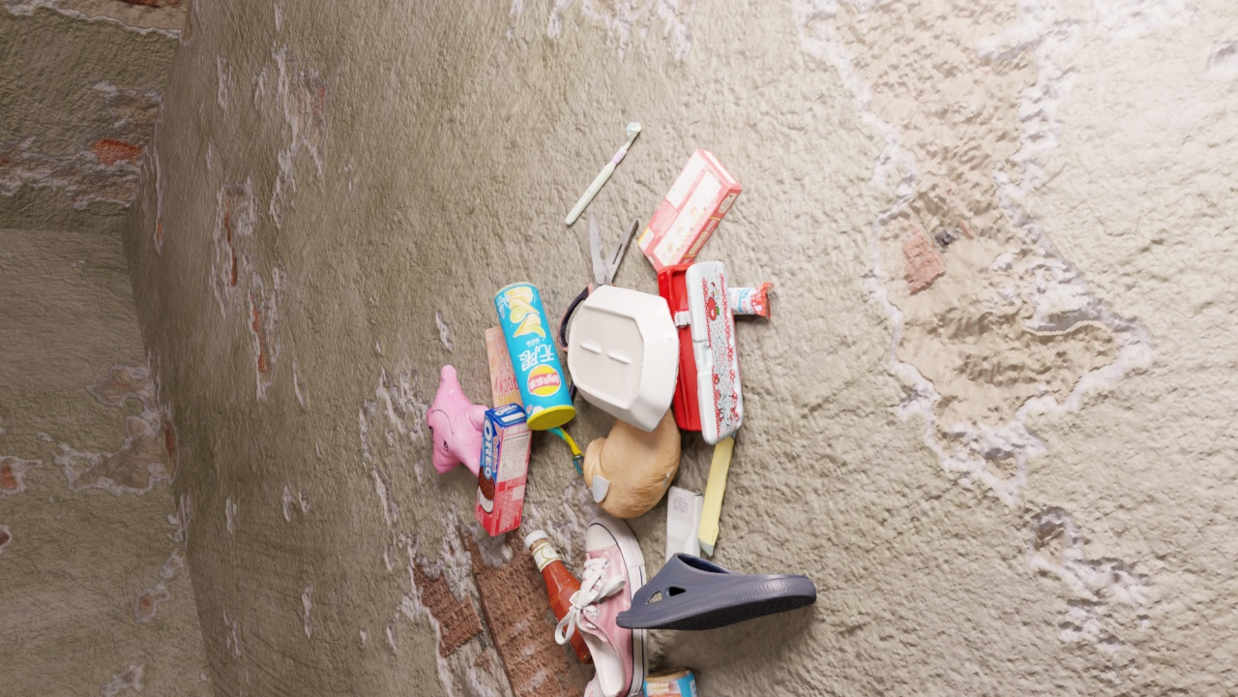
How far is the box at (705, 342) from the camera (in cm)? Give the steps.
Opposite edges: (691, 264), (713, 445)
Real size across the line of sight ≈ 20.7 cm
Size in pixels = √((713 − 691)² + (445 − 264)²) = 182 px
Focal length ≈ 890 px
Depth = focal length × real size ÷ size in pixels = 890 × 20.7 ÷ 182 = 101.2 cm
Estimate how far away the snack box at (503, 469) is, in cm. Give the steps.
Opposite edges: (510, 404), (496, 536)
Real size across the line of sight ≈ 20.2 cm
Size in pixels = √((510 − 496)² + (536 − 404)²) = 133 px
Depth = focal length × real size ÷ size in pixels = 890 × 20.2 ÷ 133 = 135.2 cm
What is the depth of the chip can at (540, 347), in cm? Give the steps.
Opposite edges: (512, 284), (554, 427)
Real size across the line of sight ≈ 21.7 cm
Size in pixels = √((554 − 512)² + (427 − 284)²) = 149 px
Depth = focal length × real size ÷ size in pixels = 890 × 21.7 ÷ 149 = 129.6 cm
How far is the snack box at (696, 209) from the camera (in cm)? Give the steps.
Opposite edges: (721, 164), (654, 269)
Real size across the line of sight ≈ 15.3 cm
Size in pixels = √((721 − 654)² + (269 − 164)²) = 125 px
Depth = focal length × real size ÷ size in pixels = 890 × 15.3 ÷ 125 = 108.9 cm
